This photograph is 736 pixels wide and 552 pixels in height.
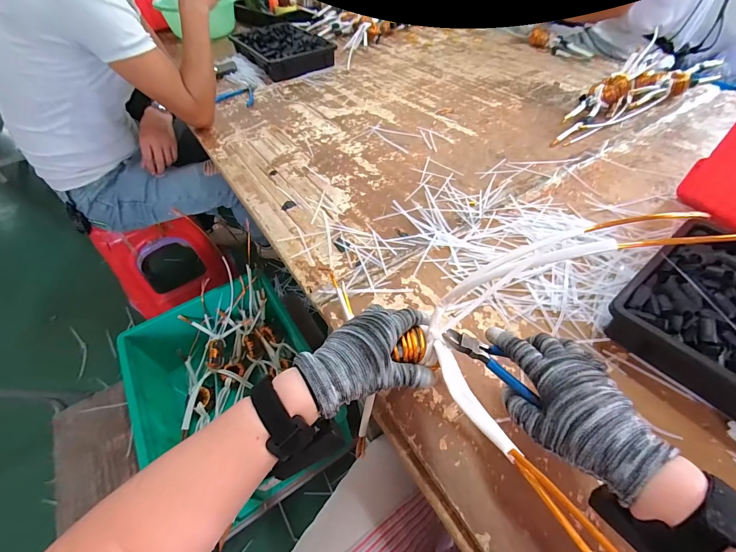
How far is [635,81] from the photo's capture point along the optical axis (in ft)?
2.74

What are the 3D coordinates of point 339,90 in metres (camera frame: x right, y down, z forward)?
(-0.085, -0.549, 0.999)

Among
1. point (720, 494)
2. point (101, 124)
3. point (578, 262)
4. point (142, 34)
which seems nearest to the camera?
point (720, 494)

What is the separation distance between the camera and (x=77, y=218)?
920 millimetres

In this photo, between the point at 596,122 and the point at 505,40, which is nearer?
the point at 596,122

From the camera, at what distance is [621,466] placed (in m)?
0.25

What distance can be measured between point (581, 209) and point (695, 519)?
1.667 ft

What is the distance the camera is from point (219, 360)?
3.354 feet

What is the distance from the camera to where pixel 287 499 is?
3.020ft

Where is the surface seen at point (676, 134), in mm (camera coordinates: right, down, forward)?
(689, -317, 753)

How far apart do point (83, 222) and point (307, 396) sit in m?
0.99

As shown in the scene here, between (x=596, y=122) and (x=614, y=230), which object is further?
(x=596, y=122)

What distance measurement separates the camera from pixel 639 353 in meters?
0.43

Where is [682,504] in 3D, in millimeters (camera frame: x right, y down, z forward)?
(209, 152, 224)

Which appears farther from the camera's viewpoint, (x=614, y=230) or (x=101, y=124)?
(x=101, y=124)

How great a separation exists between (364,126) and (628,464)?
2.681 feet

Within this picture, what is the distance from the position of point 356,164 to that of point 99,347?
1.34 meters

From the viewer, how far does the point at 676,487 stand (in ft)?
0.75

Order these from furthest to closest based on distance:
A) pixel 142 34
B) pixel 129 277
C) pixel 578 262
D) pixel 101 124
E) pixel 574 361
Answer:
pixel 129 277 > pixel 101 124 > pixel 142 34 > pixel 578 262 > pixel 574 361

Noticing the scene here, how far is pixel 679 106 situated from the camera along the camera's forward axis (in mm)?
826

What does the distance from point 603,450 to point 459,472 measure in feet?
0.49

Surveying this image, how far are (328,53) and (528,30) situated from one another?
71.3 centimetres

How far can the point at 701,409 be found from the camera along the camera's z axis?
0.38 meters
